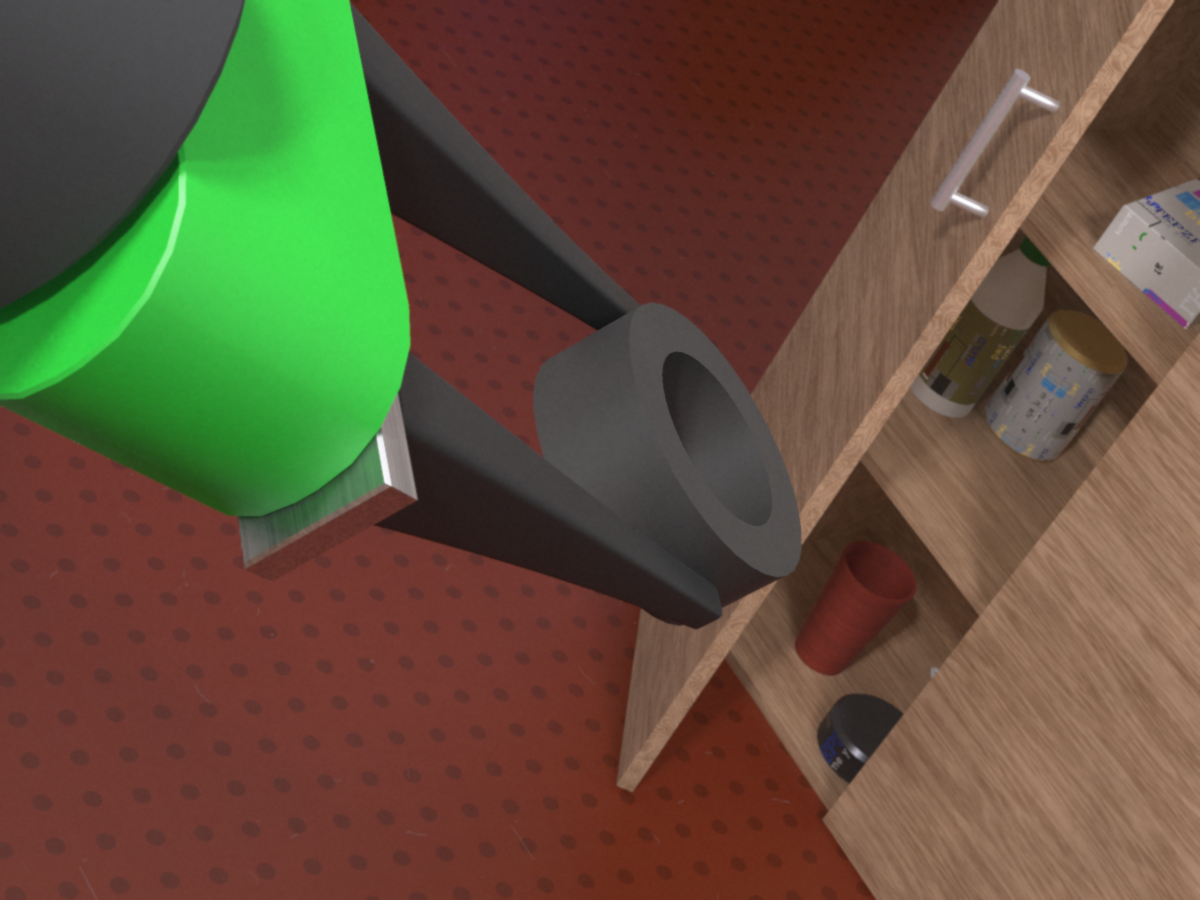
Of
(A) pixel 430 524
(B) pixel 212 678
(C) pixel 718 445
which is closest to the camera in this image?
(A) pixel 430 524

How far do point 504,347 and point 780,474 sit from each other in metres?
1.75

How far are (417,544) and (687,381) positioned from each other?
1506 mm

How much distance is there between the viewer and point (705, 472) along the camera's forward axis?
38.9cm

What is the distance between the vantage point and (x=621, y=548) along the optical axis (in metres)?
0.33

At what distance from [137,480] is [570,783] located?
41.7 cm

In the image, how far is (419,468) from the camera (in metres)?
0.29

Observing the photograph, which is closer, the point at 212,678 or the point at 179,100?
the point at 179,100

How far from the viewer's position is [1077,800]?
5.360ft

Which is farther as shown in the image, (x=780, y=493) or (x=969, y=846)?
(x=969, y=846)

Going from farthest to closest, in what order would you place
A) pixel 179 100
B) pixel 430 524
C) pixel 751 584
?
pixel 751 584
pixel 430 524
pixel 179 100

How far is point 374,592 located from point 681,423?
1.44m

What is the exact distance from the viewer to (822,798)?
6.100 ft

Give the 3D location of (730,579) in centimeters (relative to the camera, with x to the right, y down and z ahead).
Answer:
(2.1, 2.1, 35.9)

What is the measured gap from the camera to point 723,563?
1.166 ft

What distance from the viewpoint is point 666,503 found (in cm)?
35.0

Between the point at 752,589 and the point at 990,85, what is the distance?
125.5 cm

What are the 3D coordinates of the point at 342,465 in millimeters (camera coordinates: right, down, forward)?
(-31, 2, 270)

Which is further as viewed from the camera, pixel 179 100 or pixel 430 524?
pixel 430 524

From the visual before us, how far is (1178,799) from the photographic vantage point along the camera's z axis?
5.134ft

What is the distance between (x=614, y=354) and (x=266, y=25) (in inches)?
3.88

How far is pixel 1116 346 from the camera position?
6.069 ft

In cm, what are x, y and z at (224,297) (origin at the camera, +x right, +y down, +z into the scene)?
(-4.1, -1.7, 24.8)
